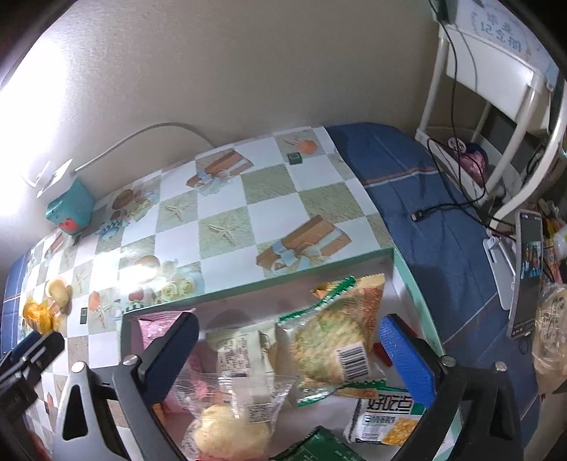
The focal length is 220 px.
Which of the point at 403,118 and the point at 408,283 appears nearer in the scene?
the point at 408,283

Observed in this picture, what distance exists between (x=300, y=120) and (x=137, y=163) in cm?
30.3

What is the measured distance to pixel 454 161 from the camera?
305mm

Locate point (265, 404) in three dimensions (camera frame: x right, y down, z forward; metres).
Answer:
(-0.014, 0.103, 0.119)

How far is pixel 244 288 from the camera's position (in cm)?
18.8

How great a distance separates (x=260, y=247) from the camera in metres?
0.235

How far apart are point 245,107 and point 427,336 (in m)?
0.392

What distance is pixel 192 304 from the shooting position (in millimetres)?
185

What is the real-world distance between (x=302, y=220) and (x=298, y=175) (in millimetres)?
79

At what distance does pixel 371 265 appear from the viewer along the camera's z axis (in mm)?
207

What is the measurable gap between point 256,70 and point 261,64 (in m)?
0.013

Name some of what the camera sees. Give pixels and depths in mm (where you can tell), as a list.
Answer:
- green cracker packet (329, 339): 132 mm
- pale bun (226, 422): 106 mm
- stand (500, 274)
- white-and-yellow packet (386, 418): 121 mm
- green-rimmed cardboard box (266, 283): 191 mm
- white chair (495, 70)

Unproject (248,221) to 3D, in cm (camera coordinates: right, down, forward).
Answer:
(-4.6, -3.3, 25.3)

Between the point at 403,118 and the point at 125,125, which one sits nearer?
the point at 125,125

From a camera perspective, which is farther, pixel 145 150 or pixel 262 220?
pixel 145 150

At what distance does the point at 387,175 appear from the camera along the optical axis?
0.945ft

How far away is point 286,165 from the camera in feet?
0.977

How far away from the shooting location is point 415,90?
0.311 meters
